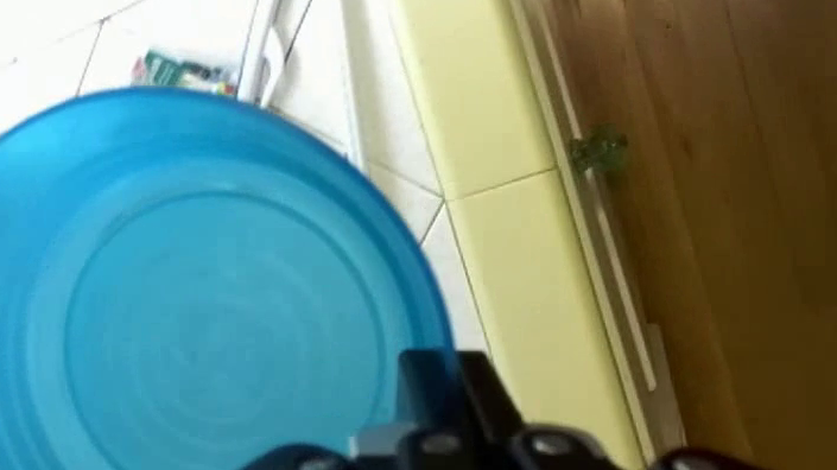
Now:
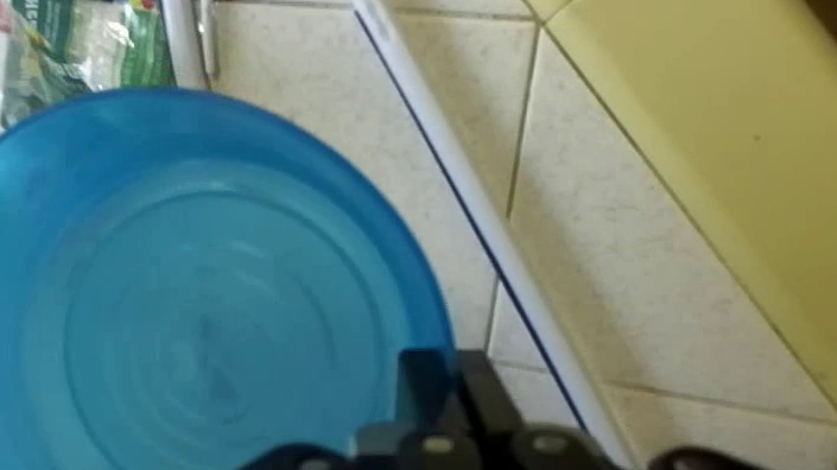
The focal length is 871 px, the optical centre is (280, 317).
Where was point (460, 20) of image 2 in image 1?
[402, 179]
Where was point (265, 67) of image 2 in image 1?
hidden
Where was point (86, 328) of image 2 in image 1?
[142, 291]
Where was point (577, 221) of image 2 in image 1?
hidden
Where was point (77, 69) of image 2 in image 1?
hidden
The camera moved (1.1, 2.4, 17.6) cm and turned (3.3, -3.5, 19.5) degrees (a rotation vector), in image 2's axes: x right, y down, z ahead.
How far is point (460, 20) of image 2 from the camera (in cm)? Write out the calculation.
Match in image 1: (402, 179)
Lens distortion: small
With the camera's turn undone = (402, 179) rotated by (-3.3, 3.5, -19.5) degrees = (410, 186)
Shift in y = 186 - 20 = 166 px
Pixels from centre = 186 - 317 = -131 px
Depth = (focal length * move down - pixels from centre * move ahead) / shift = (871 * 2.4 - (-131) * 17.6) / 166 = (2090.4 - (-2305.6)) / 166 = 4396 / 166 = 26.5 cm
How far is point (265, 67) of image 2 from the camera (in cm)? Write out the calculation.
Match in image 1: hidden, so can't triangulate
Depth by eye ≈ 28.9 cm
